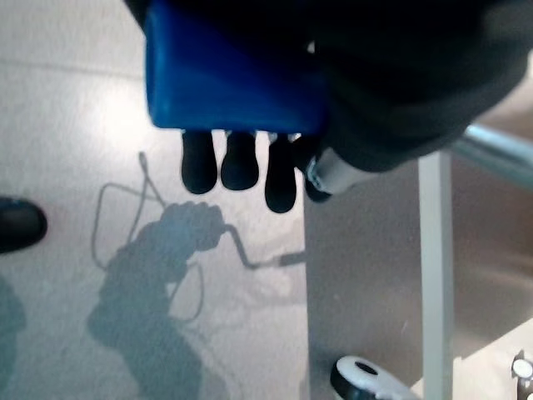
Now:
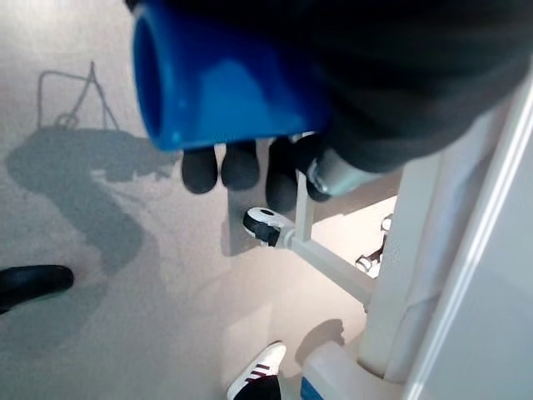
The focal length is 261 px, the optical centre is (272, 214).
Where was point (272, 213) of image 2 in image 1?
[374, 371]
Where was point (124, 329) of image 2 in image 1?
out of view
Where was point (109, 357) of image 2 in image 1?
out of view
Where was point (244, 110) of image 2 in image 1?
moved
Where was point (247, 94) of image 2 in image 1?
moved
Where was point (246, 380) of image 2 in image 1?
out of view
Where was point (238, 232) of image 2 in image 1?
[321, 394]
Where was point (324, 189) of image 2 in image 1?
on the gripper
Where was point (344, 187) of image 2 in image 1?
on the gripper
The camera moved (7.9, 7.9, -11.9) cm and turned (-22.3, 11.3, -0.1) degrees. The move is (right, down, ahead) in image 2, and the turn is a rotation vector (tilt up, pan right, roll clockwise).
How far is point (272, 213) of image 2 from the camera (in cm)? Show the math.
In image 1: (374, 371)
Lens distortion: small
With the camera's turn undone = (374, 371) rotated by (22.3, -11.3, 0.1) degrees = (308, 250)
Disparity in y = 250 - 213 = 37 px
Pixels from centre = 250 - 214 = 36 px
Depth = (focal length * move down - pixels from centre * move ahead) / disparity = (261 * 7.9 - 36 * (-11.9)) / 37 = (2061.9 - (-428.4)) / 37 = 2490.3 / 37 = 67.3 cm
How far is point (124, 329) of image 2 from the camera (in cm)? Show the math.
In image 1: out of view, so can't triangulate
Depth by eye ≈ 64.8 cm
